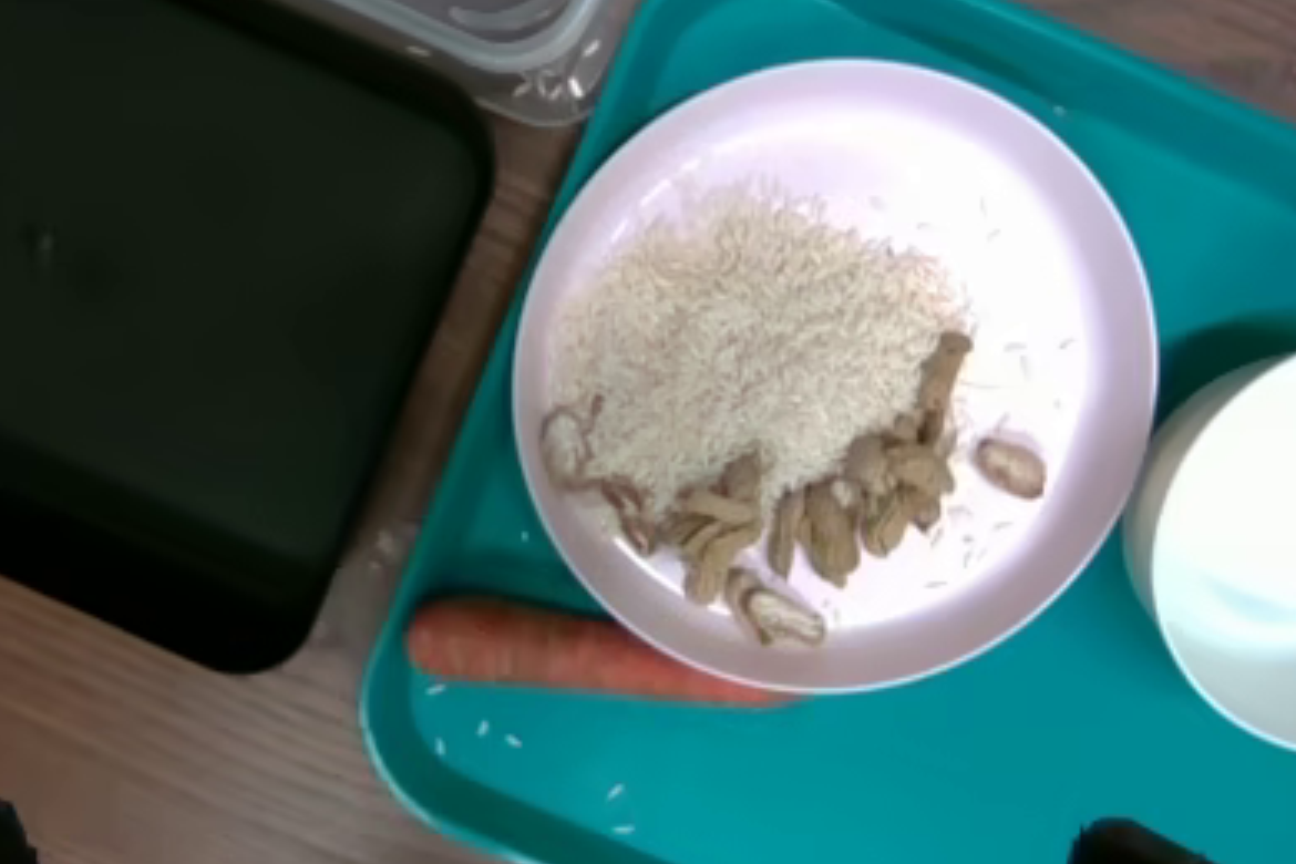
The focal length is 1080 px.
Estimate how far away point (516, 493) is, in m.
0.349
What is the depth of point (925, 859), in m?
0.366
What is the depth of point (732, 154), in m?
0.317
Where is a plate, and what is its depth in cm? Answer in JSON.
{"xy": [875, 141], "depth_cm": 31.2}
